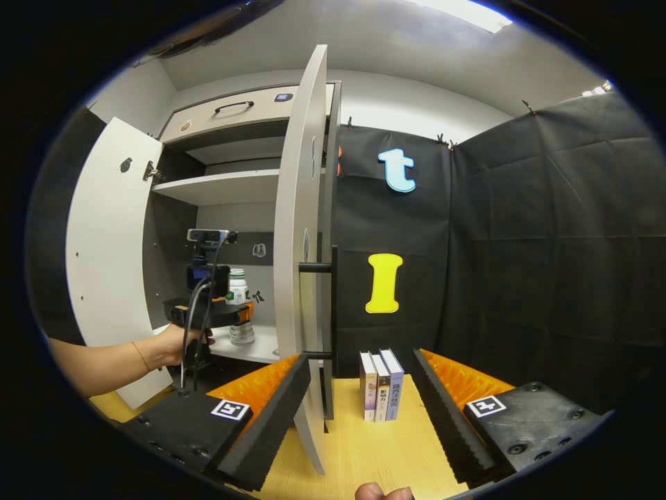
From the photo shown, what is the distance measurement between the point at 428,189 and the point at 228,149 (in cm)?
99.0

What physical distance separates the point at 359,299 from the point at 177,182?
925mm

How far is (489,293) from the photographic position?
774 millimetres

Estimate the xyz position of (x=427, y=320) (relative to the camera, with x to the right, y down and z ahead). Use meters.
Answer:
(0.494, 0.424, 1.046)

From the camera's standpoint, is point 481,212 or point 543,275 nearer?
point 543,275

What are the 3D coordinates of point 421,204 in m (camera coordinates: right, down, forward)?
(0.460, -0.275, 1.082)

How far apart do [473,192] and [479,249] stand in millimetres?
344

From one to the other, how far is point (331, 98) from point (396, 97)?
1.396 metres

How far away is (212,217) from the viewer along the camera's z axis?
0.743 m

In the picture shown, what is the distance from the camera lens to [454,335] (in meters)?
0.924

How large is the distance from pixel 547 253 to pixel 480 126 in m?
1.719

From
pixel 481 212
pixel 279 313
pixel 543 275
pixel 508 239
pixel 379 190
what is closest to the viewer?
pixel 279 313

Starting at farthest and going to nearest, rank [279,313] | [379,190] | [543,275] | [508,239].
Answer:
[379,190]
[508,239]
[543,275]
[279,313]

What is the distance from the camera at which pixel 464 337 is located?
0.862 metres

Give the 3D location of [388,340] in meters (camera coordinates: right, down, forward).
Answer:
(0.276, 0.532, 1.037)

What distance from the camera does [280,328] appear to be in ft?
0.535

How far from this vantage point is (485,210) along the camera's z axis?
0.846 metres

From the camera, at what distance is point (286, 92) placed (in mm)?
439

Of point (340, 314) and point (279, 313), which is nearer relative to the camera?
point (279, 313)

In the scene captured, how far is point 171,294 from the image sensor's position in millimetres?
574

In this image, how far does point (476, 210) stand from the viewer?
905 millimetres

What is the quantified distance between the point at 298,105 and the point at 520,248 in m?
0.912
